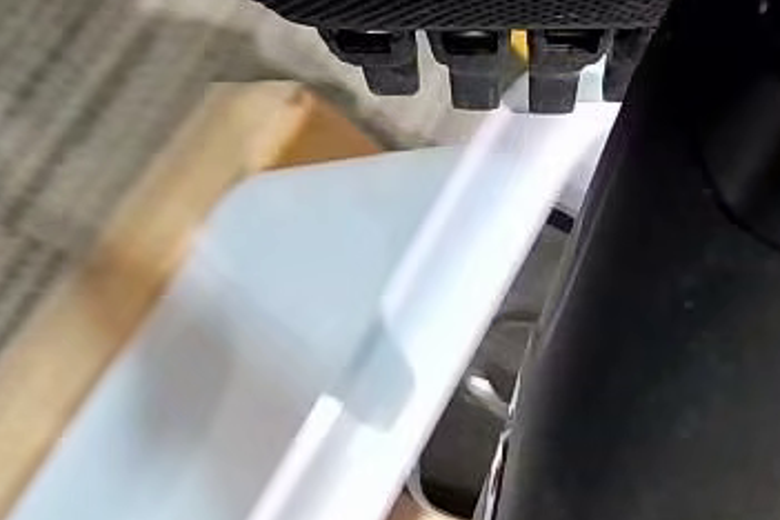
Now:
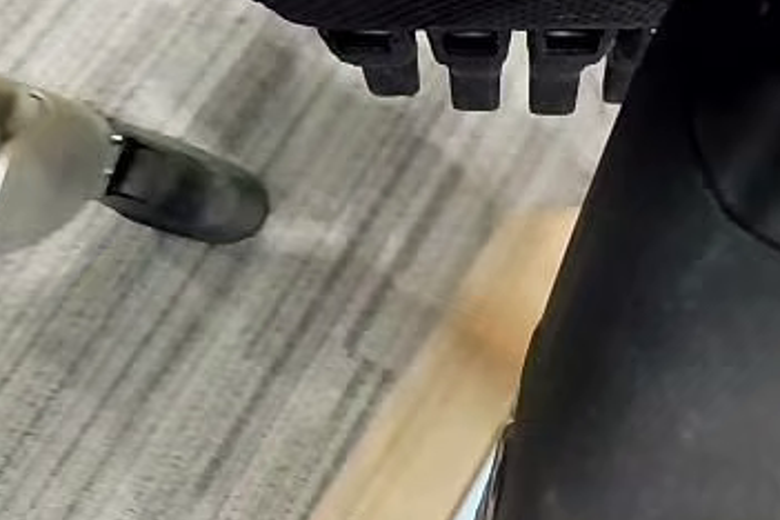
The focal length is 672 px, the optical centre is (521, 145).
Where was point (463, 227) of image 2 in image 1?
[152, 101]
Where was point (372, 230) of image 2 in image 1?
[34, 99]
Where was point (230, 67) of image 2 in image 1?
out of view
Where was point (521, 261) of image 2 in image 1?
[209, 137]
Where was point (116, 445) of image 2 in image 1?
out of view
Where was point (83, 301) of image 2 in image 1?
out of view
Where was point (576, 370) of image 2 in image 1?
on the gripper
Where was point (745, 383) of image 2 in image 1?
on the gripper
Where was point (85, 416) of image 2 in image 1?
out of view
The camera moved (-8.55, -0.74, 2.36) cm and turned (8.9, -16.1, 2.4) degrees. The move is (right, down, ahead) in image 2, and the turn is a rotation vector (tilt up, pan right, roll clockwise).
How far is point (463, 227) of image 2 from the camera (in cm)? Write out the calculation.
Match in image 1: (152, 101)
Lens distortion: small
With the camera's turn undone = (152, 101) rotated by (-8.9, 16.1, -2.4) degrees = (370, 216)
Shift in x = 370 - 463 = -93 px
Pixels from centre = 370 - 521 = -151 px
Depth = (focal length * move right - pixels from centre * move ahead) / shift = (672 * (-8.55) - (-151) * 2.36) / (-93) = (-5745.6 - (-356.36)) / (-93) = -5389.24 / (-93) = 57.9 cm
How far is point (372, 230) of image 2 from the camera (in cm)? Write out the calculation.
Match in image 1: (34, 99)
Lens distortion: small
With the camera's turn undone = (34, 99) rotated by (-8.9, 16.1, -2.4) degrees = (278, 217)
Shift in x = 278 - 372 = -94 px
Pixels from centre = 278 - 521 = -243 px
Depth = (focal length * move right - pixels from centre * move ahead) / shift = (672 * (-8.55) - (-243) * 2.36) / (-94) = (-5745.6 - (-573.48)) / (-94) = -5172.12 / (-94) = 55.0 cm
